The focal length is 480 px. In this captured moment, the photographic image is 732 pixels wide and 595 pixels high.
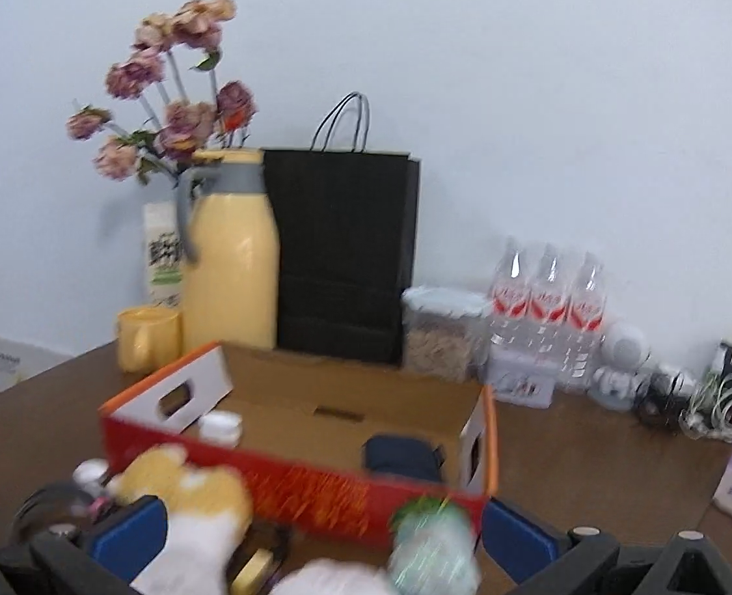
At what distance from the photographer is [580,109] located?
2.291 feet

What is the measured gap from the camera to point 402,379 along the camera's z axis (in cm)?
54.2

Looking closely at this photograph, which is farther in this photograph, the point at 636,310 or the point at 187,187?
the point at 636,310

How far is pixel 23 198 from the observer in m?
1.035

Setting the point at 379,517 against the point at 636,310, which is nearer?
the point at 379,517

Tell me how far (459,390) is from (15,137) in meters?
1.278

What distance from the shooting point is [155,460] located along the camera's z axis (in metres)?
0.319

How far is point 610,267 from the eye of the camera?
2.389 ft

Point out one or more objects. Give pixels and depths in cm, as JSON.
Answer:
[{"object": "tape roll", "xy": [254, 567], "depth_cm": 27.6}, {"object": "dark pouch", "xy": [401, 456], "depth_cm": 42.6}, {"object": "yellow-and-white plush toy", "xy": [190, 488], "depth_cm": 30.0}, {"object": "small white jar", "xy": [222, 426], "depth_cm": 45.0}, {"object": "white cloth", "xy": [331, 592], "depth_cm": 25.7}, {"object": "open red cardboard box", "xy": [311, 488], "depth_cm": 32.9}]

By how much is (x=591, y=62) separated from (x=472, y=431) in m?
0.632

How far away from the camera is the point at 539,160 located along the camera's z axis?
0.733 m

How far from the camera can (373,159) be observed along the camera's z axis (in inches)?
27.18

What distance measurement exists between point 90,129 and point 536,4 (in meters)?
0.790

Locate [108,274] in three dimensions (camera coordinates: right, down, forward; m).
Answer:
(-0.576, -0.071, 0.991)

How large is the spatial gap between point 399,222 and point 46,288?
0.938 metres

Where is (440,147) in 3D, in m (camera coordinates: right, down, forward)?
(0.124, -0.251, 0.772)

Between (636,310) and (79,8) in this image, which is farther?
(79,8)

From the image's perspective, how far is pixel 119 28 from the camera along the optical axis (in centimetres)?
88.4
